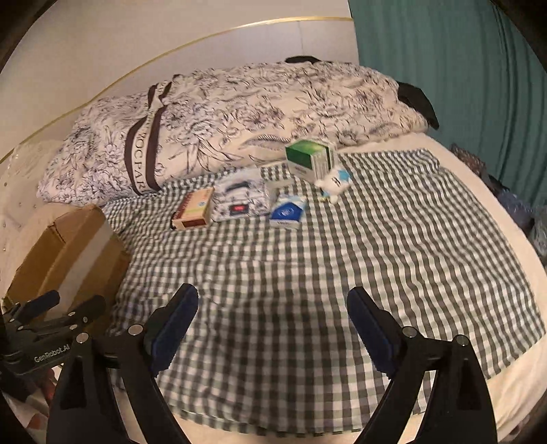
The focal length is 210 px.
- Is it point (118, 195) or point (239, 308) that's closer to the camera?
- Point (239, 308).
- How far into the scene is point (123, 264), counting from the camera in centimetres?
- 33.6 centimetres.
- Is point (309, 213) more than 63 centimetres from where the picture was taken? Write 1 for yes and 0 for no.
- 0
- Looking at this photo, is point (281, 155) farther from the camera than point (409, 190)? Write 1 for yes and 0 for no.
- 1
- Measure the straight-line distance from point (190, 162) to point (239, 308). I need it in centimetres.
- 41.8 centimetres.
- Give me the depth of point (190, 162). I need it in centimetres.
- 51.1 centimetres.
